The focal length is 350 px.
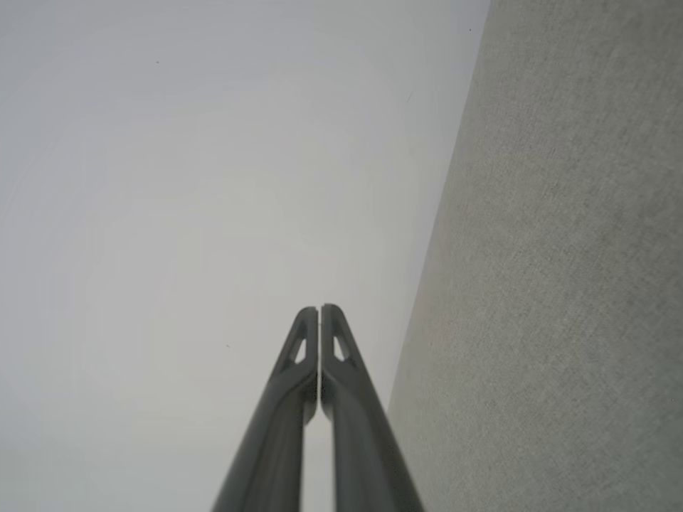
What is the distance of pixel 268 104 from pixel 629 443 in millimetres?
504

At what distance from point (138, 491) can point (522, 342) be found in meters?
0.988

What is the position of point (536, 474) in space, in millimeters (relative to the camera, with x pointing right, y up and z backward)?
(110, -125, -204)

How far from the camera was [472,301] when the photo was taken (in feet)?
0.942

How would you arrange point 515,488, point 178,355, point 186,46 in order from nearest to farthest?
point 515,488
point 186,46
point 178,355

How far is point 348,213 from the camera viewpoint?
56.8cm

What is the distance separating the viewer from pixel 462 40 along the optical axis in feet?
1.607

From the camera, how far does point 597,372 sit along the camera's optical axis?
167 mm

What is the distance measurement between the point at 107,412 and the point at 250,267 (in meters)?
0.471

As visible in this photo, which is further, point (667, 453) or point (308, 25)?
point (308, 25)

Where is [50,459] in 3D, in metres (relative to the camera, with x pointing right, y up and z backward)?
(-0.649, -0.457, -0.708)

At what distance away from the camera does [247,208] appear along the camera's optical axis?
546 millimetres

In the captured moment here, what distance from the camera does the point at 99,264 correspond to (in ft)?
1.793

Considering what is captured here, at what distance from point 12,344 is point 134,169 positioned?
42.6 centimetres

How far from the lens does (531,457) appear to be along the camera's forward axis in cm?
20.8

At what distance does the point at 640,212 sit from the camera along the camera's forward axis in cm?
14.9

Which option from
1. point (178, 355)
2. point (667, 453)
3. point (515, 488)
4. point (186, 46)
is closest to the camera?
point (667, 453)

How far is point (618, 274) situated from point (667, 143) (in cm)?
5.5

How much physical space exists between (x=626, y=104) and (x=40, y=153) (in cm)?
63.6

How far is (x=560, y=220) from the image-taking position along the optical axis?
19.3cm

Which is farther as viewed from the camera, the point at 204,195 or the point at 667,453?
the point at 204,195

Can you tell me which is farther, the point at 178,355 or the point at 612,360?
the point at 178,355

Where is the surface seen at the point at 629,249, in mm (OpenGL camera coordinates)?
(121, 3, -154)
